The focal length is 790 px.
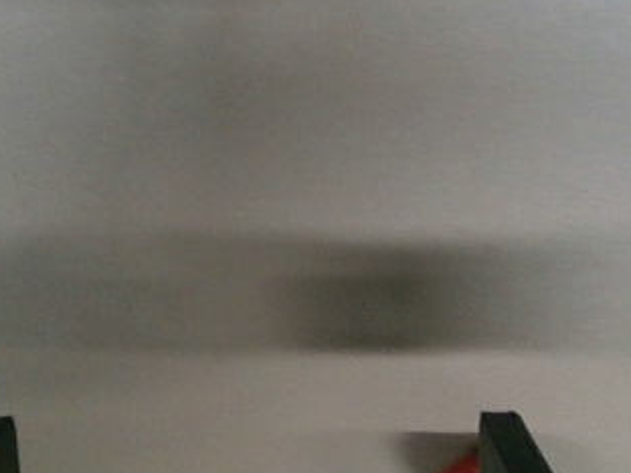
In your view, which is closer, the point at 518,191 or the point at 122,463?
the point at 518,191

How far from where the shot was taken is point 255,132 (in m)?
0.185

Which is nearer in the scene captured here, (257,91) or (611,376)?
(257,91)

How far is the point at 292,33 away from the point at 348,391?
0.322ft

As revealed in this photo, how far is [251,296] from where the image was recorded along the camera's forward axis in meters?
0.206

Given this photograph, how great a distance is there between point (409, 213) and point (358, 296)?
1.05 inches

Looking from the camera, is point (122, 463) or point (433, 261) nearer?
point (433, 261)

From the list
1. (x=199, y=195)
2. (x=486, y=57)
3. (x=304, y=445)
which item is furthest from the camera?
(x=304, y=445)

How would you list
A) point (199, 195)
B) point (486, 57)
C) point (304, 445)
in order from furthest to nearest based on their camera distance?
point (304, 445) > point (199, 195) > point (486, 57)

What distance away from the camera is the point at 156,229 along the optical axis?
0.199 meters

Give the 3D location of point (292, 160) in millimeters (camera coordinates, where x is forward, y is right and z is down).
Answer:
(188, -6, -18)

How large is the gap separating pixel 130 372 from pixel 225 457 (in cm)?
3.7

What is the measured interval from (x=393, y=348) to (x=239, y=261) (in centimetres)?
4.6

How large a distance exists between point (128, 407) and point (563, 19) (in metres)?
0.154

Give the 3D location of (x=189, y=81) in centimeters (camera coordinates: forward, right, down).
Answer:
(18.1, -3.0, -3.6)

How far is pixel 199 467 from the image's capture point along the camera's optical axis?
0.765 feet

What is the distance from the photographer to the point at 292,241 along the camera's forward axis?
0.649 ft

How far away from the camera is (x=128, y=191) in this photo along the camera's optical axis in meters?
0.194

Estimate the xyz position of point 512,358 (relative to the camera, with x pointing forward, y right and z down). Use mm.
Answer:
(208, 51, 31)

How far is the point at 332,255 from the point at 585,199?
0.062m

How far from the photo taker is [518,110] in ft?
0.584

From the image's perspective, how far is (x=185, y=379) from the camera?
21.9 centimetres

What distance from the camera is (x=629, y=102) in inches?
6.90
